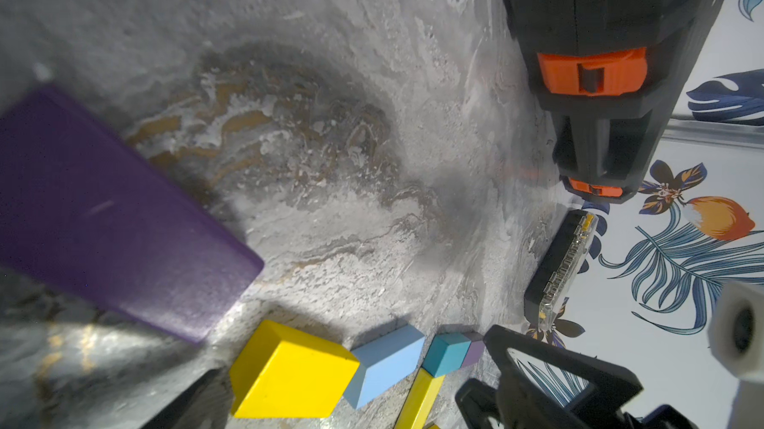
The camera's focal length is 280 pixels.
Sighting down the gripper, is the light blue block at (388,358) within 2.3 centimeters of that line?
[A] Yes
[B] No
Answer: [B]
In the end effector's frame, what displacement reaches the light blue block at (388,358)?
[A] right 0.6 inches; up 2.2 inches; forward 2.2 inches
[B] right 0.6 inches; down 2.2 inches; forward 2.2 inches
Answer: [B]
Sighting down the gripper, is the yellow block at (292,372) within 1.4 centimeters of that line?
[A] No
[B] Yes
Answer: [A]
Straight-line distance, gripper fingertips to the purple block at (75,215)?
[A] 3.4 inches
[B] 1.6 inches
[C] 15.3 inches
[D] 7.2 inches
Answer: [A]
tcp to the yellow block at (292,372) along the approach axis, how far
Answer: 0.6 inches
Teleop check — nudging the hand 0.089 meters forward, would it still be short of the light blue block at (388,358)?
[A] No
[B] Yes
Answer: [A]
